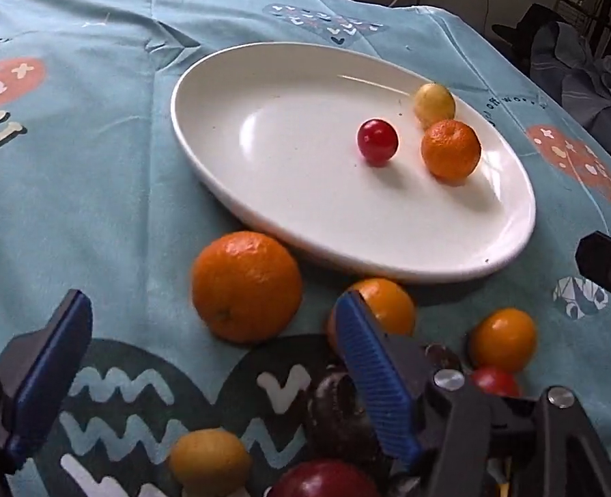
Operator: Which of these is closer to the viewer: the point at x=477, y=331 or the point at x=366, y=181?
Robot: point at x=477, y=331
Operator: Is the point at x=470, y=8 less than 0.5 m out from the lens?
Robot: No.
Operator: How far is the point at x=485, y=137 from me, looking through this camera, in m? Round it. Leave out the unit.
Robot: 0.32
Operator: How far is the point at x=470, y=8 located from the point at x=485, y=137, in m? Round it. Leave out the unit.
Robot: 1.10
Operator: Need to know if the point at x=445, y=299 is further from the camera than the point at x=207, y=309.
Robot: Yes.
